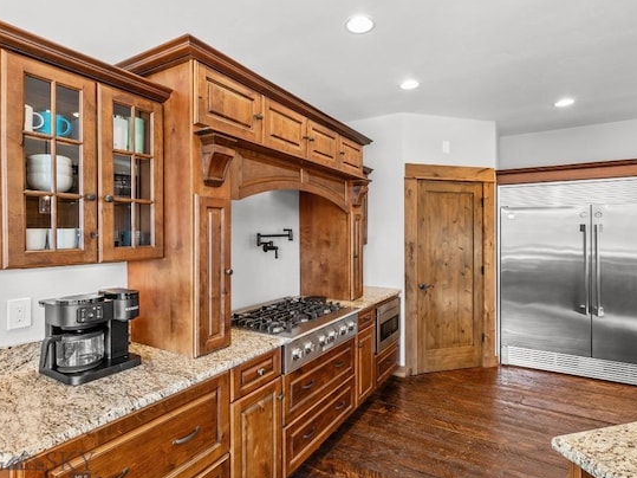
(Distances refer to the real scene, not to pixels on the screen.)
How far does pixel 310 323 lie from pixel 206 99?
1.46m

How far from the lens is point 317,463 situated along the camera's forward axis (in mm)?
2415

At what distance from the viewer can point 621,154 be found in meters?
4.11

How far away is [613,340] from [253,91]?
3984 mm

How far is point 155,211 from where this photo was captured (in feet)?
6.06

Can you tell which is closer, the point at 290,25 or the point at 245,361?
the point at 245,361

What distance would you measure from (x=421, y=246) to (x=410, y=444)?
6.28ft

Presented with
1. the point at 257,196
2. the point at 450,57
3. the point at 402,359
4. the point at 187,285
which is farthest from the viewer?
the point at 402,359

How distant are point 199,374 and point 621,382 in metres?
4.04

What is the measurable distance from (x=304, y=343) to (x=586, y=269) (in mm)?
3112

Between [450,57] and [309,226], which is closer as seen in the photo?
[450,57]

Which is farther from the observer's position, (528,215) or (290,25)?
(528,215)

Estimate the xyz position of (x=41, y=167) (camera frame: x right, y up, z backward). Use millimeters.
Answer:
(-1053, 273, -1469)

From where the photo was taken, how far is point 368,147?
4.06 m

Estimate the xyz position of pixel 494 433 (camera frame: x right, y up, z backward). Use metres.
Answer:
(1.30, -1.43, -2.72)

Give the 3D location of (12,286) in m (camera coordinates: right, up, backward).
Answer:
(-1.41, -0.22, -1.77)

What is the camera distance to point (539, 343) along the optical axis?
393 centimetres

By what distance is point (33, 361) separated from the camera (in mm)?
1691

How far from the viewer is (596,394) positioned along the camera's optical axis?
10.9 feet

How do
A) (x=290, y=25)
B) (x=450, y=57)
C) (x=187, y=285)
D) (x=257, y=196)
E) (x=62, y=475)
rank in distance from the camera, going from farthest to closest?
(x=257, y=196) > (x=450, y=57) > (x=290, y=25) > (x=187, y=285) > (x=62, y=475)

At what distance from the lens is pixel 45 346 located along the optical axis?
1.53 meters

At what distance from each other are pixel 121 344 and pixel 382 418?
213 cm

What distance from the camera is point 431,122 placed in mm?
3908
